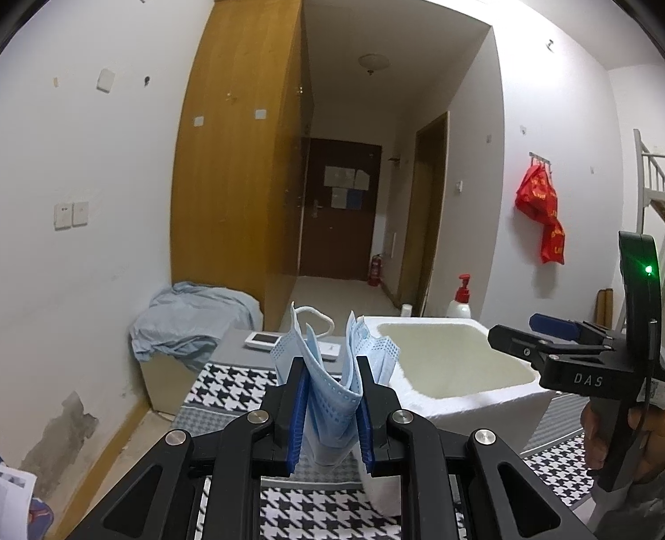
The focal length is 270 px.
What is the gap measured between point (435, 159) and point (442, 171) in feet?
1.019

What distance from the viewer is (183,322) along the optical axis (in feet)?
3.513

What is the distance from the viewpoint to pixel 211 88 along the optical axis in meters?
1.192

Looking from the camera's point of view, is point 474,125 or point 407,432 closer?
point 407,432

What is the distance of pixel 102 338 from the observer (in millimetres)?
787

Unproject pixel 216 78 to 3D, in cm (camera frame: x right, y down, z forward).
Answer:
(-65.2, -112.0, 117.8)

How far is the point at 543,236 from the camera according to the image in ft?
4.401

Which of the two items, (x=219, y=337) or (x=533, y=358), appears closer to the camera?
(x=533, y=358)

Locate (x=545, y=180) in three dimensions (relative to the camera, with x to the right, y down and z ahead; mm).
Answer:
(1239, -558, 1178)

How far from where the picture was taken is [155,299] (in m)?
1.228

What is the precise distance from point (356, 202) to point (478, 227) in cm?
249.0

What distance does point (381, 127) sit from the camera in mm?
3621

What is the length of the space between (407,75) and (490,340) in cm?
297.0

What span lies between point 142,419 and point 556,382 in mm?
1571

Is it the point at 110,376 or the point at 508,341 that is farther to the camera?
the point at 110,376

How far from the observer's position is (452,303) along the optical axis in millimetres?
476

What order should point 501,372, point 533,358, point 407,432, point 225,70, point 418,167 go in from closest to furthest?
1. point 407,432
2. point 533,358
3. point 501,372
4. point 225,70
5. point 418,167

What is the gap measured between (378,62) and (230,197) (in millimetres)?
1985

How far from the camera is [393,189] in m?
3.604

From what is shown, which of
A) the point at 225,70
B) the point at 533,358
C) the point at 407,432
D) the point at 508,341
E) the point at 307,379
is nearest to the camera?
the point at 407,432

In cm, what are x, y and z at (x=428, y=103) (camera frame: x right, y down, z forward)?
(99.0, -175.8, 233.2)

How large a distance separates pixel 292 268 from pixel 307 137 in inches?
65.09

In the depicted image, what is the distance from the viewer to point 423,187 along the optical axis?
2702 millimetres
